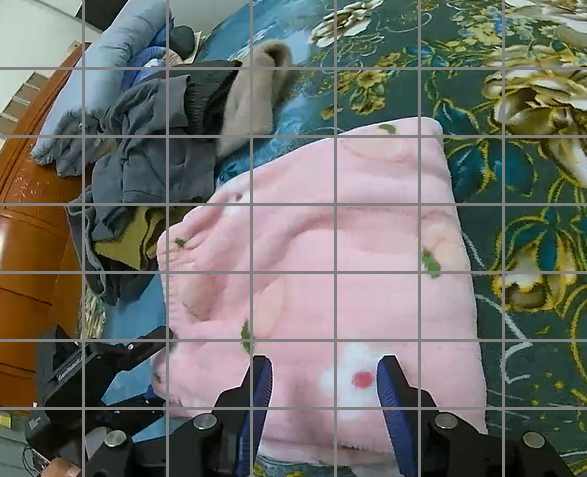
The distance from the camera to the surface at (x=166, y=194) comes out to 17 inches.
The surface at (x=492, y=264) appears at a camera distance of 7 inches.
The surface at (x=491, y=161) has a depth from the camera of 8 inches.
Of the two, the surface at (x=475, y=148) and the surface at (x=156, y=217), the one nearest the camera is the surface at (x=475, y=148).
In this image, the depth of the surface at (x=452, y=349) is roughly 5 inches.
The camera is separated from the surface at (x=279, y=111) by 17 inches.
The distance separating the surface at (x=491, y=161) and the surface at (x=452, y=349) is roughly 6 inches.
